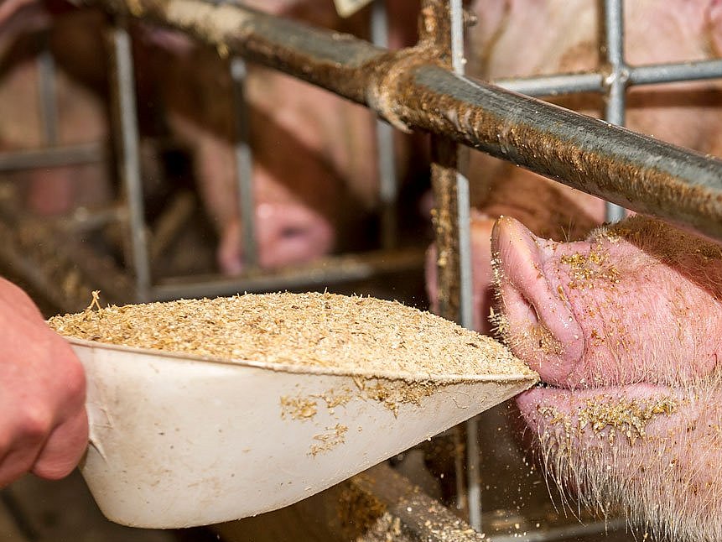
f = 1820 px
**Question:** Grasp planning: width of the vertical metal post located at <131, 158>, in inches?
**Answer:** 0.6 in

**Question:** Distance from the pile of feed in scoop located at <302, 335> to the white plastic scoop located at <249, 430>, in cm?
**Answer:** It comes to 5.1 cm.

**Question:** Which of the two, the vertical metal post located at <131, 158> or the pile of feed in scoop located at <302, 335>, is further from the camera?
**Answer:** The vertical metal post is further away.

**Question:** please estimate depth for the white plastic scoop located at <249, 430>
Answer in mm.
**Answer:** It's roughly 783 mm from the lens.

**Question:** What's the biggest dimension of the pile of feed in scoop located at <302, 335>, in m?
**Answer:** My estimate is 0.217 m.

